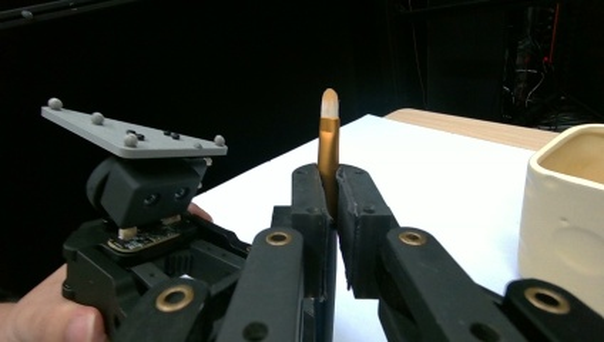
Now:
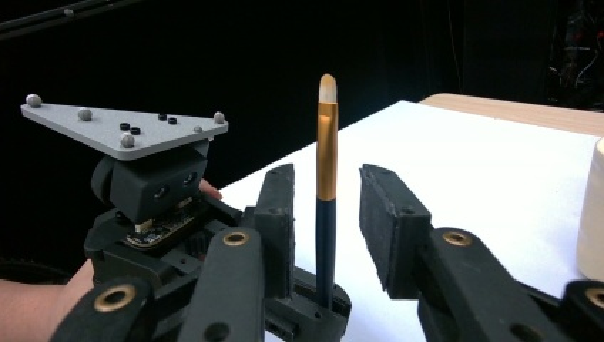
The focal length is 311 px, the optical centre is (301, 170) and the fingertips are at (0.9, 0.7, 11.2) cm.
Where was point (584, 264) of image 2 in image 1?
[524, 268]
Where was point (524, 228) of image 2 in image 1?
[477, 236]
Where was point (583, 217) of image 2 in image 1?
[521, 225]
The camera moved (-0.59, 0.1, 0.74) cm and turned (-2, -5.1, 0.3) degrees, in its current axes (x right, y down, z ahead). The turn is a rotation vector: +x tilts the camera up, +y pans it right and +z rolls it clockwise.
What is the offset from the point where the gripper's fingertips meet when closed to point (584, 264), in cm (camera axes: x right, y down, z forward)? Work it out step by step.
In image 1: (524, 268)
Lens distortion: small
With the camera's turn undone = (524, 268) rotated by (2, 5.1, -0.3) degrees = (567, 261)
Shift in x = 567 - 584 = -17 px
Pixels from centre = 567 - 301 = 266 px
Depth = (focal length * move right - pixels from centre * move ahead) / shift = (311 * (-0.59) - 266 * 0.74) / (-17) = (-183.49 - 196.84) / (-17) = -380.33 / (-17) = 22.4 cm
Right of the camera ≈ 20.6 cm
Down from the camera ≈ 6.8 cm
From the fingertips = (right, down, depth) - fingertips = (20.6, 6.8, 22.4) - (0.9, 0.7, 11.2) = (19.7, 6.1, 11.2) cm
Between the fingers? no
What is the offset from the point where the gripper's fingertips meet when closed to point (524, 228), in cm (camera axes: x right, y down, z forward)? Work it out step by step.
In image 1: (477, 236)
Lens distortion: small, but there's too little parallax to triangulate reliably
Depth by eye ≈ 28.1 cm
Right of the camera ≈ 20.4 cm
Down from the camera ≈ 5.3 cm
From the fingertips = (right, down, depth) - fingertips = (20.4, 5.3, 28.1) - (0.9, 0.7, 11.2) = (19.5, 4.6, 16.9) cm
Between the fingers? no
